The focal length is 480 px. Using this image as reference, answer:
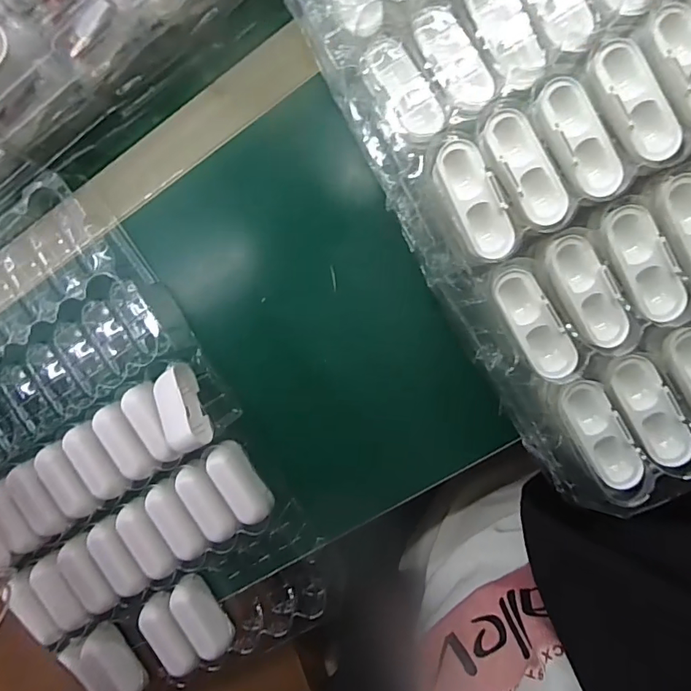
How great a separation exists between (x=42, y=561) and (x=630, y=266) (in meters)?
0.476

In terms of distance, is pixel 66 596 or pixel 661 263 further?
pixel 66 596

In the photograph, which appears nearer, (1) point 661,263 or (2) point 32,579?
(1) point 661,263

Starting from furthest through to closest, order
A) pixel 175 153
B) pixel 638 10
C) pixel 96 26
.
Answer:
pixel 175 153 → pixel 96 26 → pixel 638 10

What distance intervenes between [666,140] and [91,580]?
1.609 feet

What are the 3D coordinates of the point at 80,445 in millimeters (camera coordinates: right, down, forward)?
(-206, 77, 375)

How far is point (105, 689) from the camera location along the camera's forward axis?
15.40 inches

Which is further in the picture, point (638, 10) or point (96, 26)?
point (96, 26)

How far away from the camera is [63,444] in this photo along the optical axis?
14.84 inches

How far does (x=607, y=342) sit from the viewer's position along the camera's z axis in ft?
0.882

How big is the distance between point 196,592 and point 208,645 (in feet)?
0.135

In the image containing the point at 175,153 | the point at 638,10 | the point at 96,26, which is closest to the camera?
the point at 638,10

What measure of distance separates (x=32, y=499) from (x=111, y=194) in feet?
0.819

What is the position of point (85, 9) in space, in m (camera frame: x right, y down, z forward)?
(-0.166, -0.215, 0.309)

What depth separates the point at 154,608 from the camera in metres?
0.381

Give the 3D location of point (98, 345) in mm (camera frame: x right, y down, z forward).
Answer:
(-197, 0, 385)

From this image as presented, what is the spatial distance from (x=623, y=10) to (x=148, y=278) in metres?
0.346

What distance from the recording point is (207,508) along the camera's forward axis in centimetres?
35.9

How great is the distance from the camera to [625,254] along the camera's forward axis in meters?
0.264

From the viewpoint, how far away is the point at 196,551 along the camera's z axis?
1.217 ft

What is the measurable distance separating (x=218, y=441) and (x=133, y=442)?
0.065 metres

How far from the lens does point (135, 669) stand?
405 mm

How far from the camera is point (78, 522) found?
0.386m
